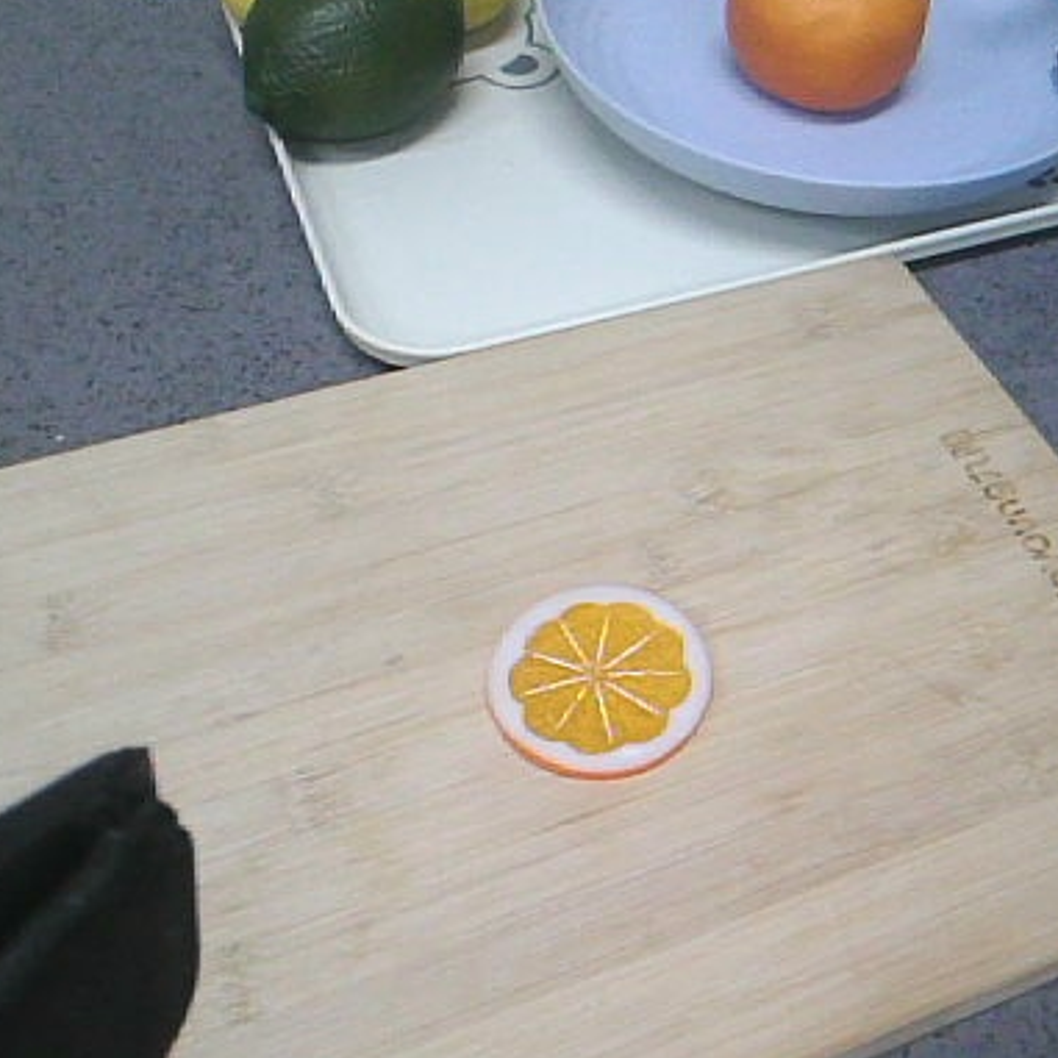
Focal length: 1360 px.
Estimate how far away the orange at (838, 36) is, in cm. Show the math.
Actual span ≈ 6.9 cm
Opposite edges: (728, 36), (920, 36)
Span in pixels = 920 − 728 = 192 px
Depth = focal length × actual span ÷ span in pixels = 1360 × 6.9 ÷ 192 = 48.9 cm
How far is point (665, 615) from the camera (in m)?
0.363
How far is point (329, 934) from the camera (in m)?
0.306
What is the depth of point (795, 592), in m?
0.374
